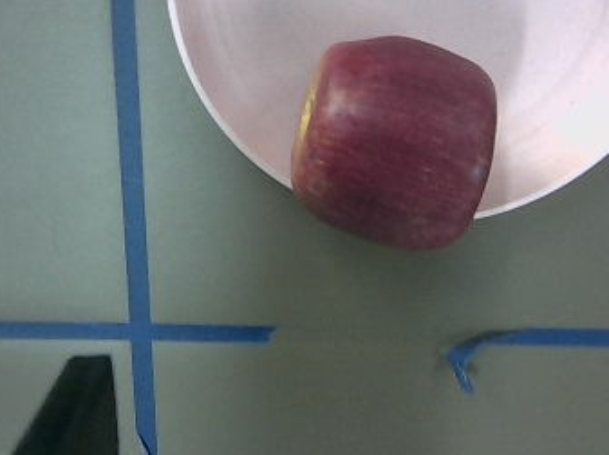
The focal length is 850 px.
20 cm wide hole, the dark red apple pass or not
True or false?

True.

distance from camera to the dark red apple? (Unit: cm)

27.7 cm.

